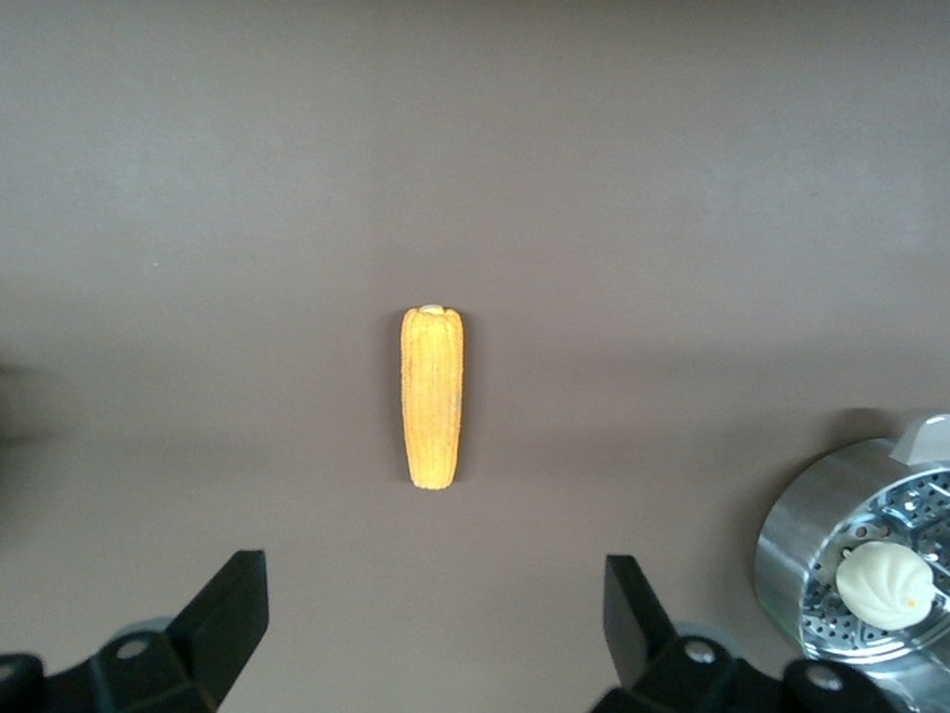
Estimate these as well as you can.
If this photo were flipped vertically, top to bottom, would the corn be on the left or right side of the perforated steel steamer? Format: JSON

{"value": "left"}

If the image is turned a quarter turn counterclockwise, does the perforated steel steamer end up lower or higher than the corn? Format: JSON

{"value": "higher"}

